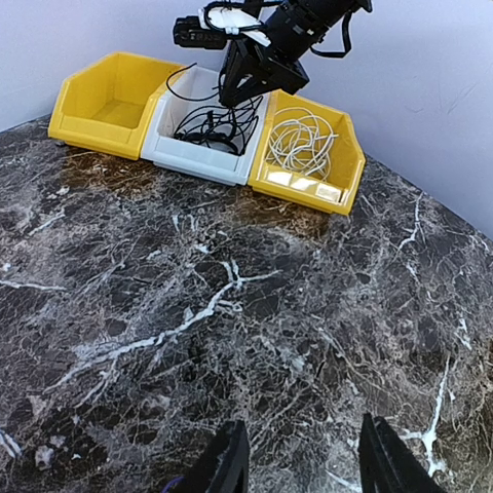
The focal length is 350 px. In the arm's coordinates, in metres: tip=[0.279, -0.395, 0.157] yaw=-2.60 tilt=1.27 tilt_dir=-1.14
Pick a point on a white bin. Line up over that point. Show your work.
White bin: pixel (176, 154)
Going straight down, the gripper lands at: (226, 492)
Offset right in the picture ~ -0.103 m
Offset up in the picture ~ 0.289 m
Picture right, in the arm's axes = (cos(yaw), sin(yaw)) = (cos(-2.60), sin(-2.60)) = (-0.857, -0.516)
Picture up, in the arm's axes = (-sin(yaw), cos(yaw)) = (0.516, -0.857)
Move = offset right * picture right + offset up * picture up = -0.103 * (-0.857, -0.516) + 0.289 * (0.516, -0.857) = (0.237, -0.195) m
New position = tip + move = (0.279, -0.395) + (0.237, -0.195) = (0.516, -0.590) m
Length of the move = sqrt(0.237**2 + (-0.195)**2) = 0.307 m
Lined up already (within 0.02 m)? 0.307 >= 0.02, so no
